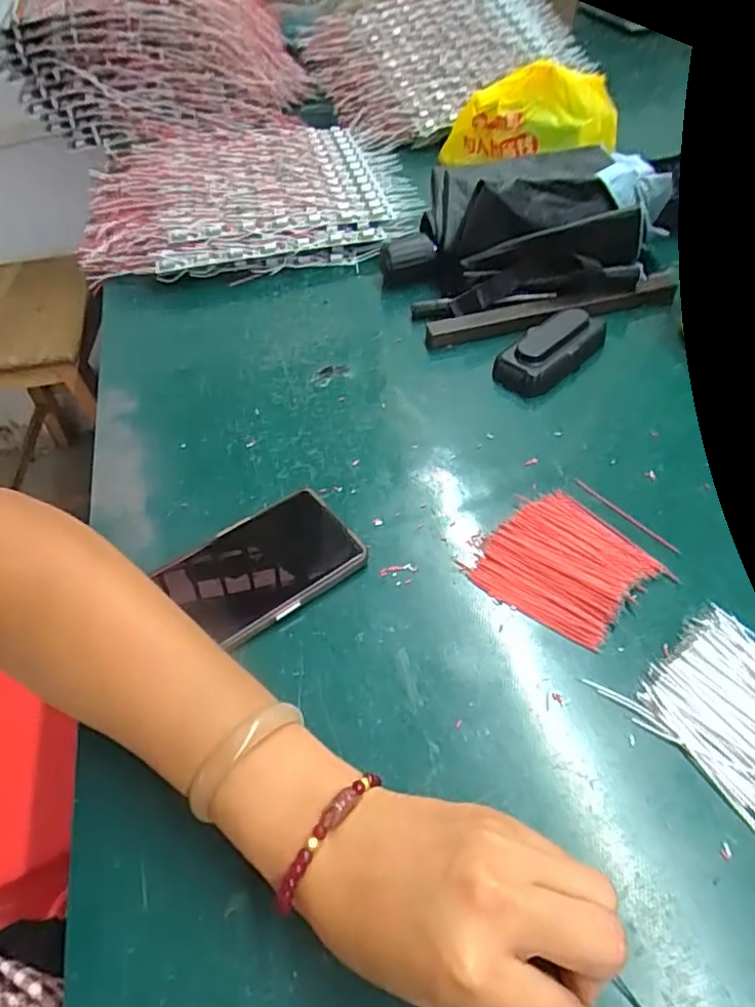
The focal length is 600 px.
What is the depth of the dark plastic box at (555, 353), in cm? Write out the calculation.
Endpoints: (508, 391), (596, 317)
Actual size ~ 9.7 cm
Apparent size = sqrt((596 - 508)**2 + (391 - 317)**2) = 115 px
Depth = focal length * actual size / apparent size = 600 * 9.7 / 115 = 50.6 cm
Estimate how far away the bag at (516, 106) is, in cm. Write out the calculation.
Endpoints: (440, 148), (617, 133)
Actual size ~ 20.8 cm
Apparent size = sqrt((617 - 440)**2 + (148 - 133)**2) = 178 px
Depth = focal length * actual size / apparent size = 600 * 20.8 / 178 = 70.1 cm
